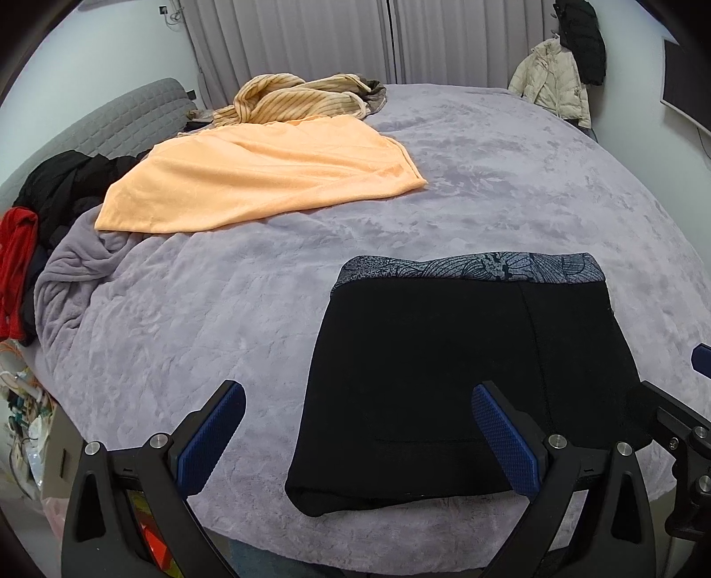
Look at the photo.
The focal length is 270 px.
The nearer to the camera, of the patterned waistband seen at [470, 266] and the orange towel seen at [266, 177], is the patterned waistband.
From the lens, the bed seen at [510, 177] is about 16.1 inches away.
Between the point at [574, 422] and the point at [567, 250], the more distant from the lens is the point at [567, 250].
